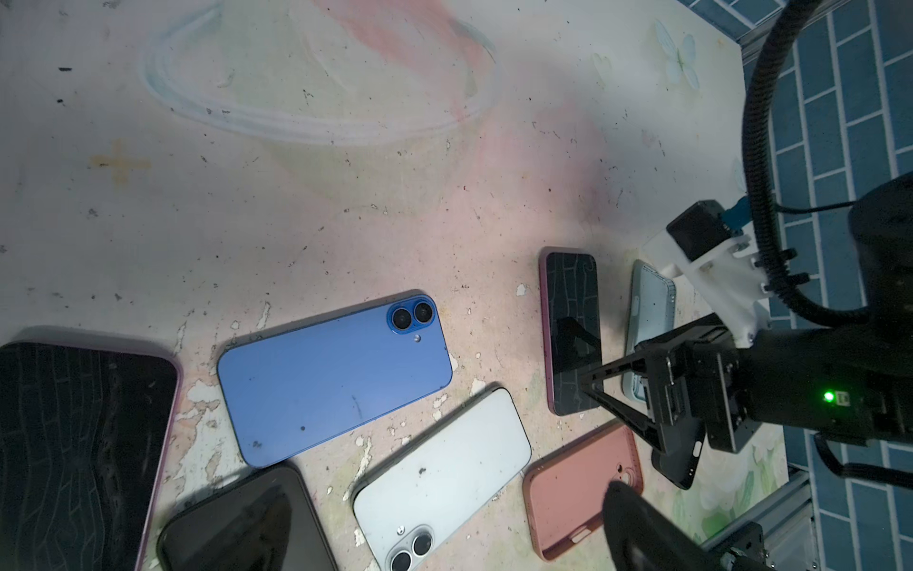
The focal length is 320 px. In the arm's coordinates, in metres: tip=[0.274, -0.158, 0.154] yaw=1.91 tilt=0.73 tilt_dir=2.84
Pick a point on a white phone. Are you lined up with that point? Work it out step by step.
White phone: at (445, 475)
Going straight down, the gripper lands at: (343, 413)
Gap right in the image ≈ 0.078 m
Gap up in the image ≈ -0.051 m
Image right, in the arm's axes = (cos(yaw), sin(yaw)) = (cos(1.91), sin(1.91)) = (-0.333, 0.943)
Image up, in the arm's axes = (-sin(yaw), cos(yaw)) = (-0.943, -0.333)
Move = gap right × image right + gap up × image up = 0.078 × (-0.333, 0.943) + (-0.051) × (-0.943, -0.333) = (0.022, 0.091) m
New position = tip + move = (0.274, -0.158) + (0.022, 0.091) = (0.296, -0.067) m
Length of the move = √(0.022² + 0.091²) = 0.094 m
Lined up (within 0.02 m)? 0.094 ≥ 0.02, so no
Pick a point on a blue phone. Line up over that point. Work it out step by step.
Blue phone: at (336, 375)
Going straight down, the gripper lands at: (343, 413)
Gap right in the image ≈ -0.005 m
Gap up in the image ≈ 0.024 m
Image right, in the arm's axes = (cos(yaw), sin(yaw)) = (cos(1.91), sin(1.91)) = (-0.333, 0.943)
Image up, in the arm's axes = (-sin(yaw), cos(yaw)) = (-0.943, -0.333)
Move = gap right × image right + gap up × image up = -0.005 × (-0.333, 0.943) + 0.024 × (-0.943, -0.333) = (-0.021, -0.013) m
New position = tip + move = (0.274, -0.158) + (-0.021, -0.013) = (0.253, -0.171) m
Length of the move = √((-0.021)² + (-0.013)²) = 0.025 m
Lined up before moving (within 0.02 m)? 0.025 ≥ 0.02, so no
